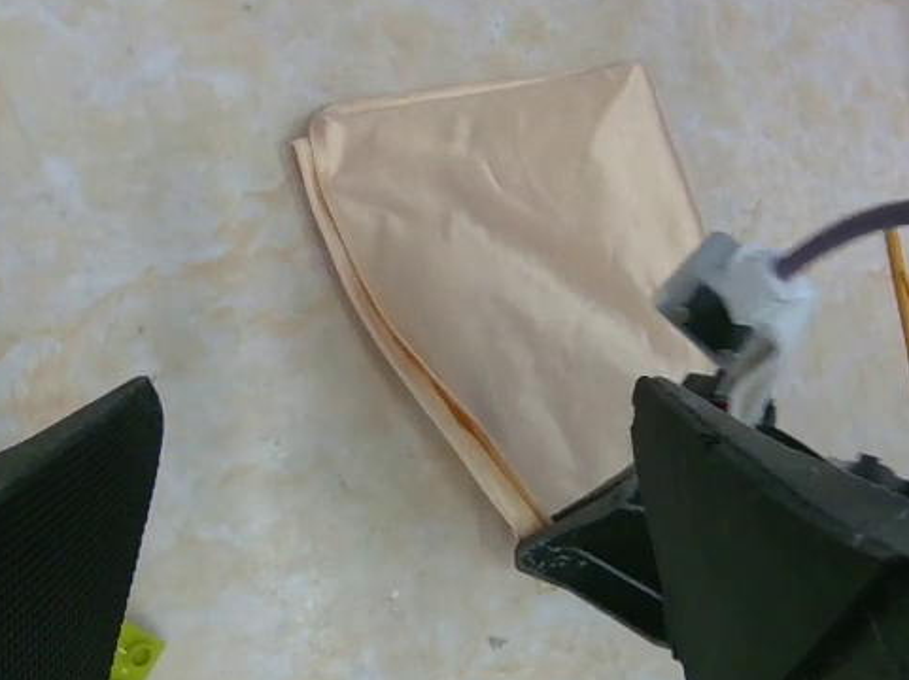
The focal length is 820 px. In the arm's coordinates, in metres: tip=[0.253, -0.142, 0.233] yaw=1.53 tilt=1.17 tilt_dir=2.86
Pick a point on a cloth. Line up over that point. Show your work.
Cloth: pixel (509, 221)
Where the gripper would land: (135, 450)
Gap right in the picture: about 0.192 m
Gap up in the picture: about 0.128 m
Picture right, in the arm's axes = (cos(yaw), sin(yaw)) = (cos(1.53), sin(1.53)) = (0.041, 0.999)
Picture up, in the arm's axes = (-sin(yaw), cos(yaw)) = (-0.999, 0.041)
Move = gap right * picture right + gap up * picture up = 0.192 * (0.041, 0.999) + 0.128 * (-0.999, 0.041) = (-0.120, 0.197) m
Target = tip + move = (0.253, -0.142) + (-0.120, 0.197) = (0.133, 0.055) m
Length of the move = sqrt((-0.120)^2 + 0.197^2) = 0.231 m
Lined up to begin with (within 0.02 m)? 0.231 >= 0.02, so no
